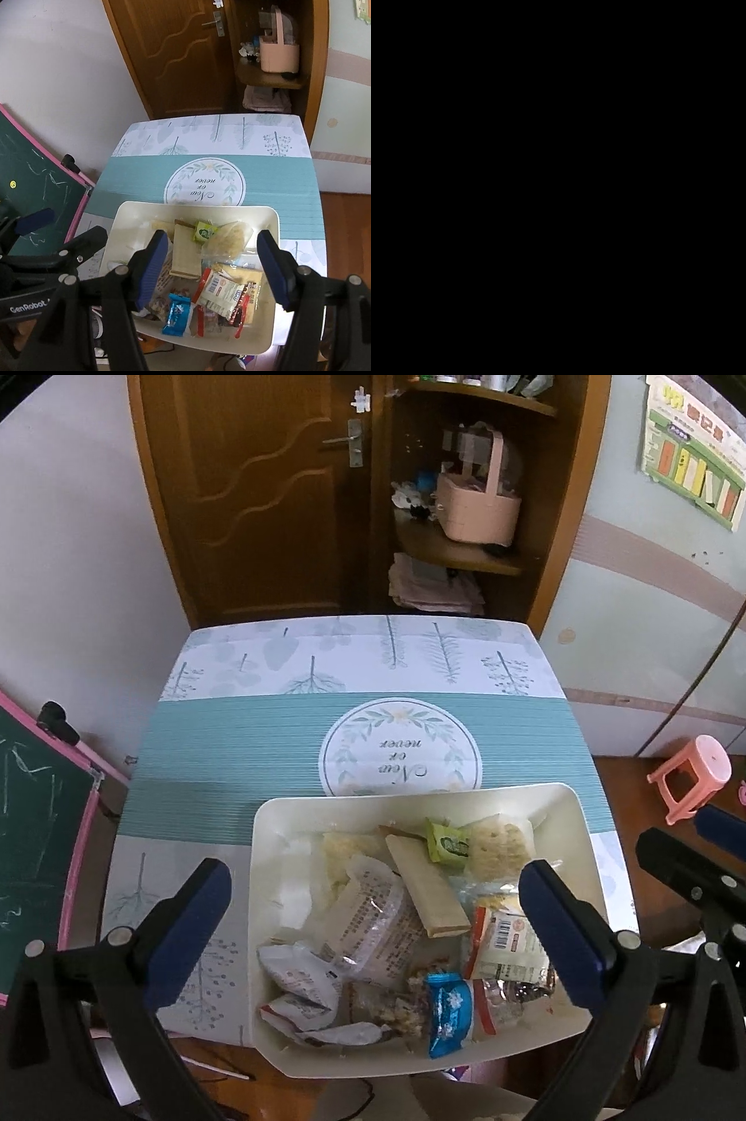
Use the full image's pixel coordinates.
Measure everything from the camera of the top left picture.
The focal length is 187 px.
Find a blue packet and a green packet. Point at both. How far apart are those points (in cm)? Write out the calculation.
Blue packet: pixel (175, 312), depth ≈ 24.8 cm
Green packet: pixel (203, 231), depth ≈ 35.1 cm
Offset in the image plane ≈ 12.7 cm
Depth offset = 35.1 - 24.8 = 10.3 cm
Total distance = √(offset in the image plane² + depth offset²) = √(12.7² + 10.3²) = 16.4 cm
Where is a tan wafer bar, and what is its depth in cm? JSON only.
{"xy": [183, 255], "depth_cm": 30.9}
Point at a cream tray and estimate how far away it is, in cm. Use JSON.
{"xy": [269, 219], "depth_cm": 32.1}
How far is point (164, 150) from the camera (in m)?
0.57
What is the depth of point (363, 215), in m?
0.94
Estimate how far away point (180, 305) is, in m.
0.26
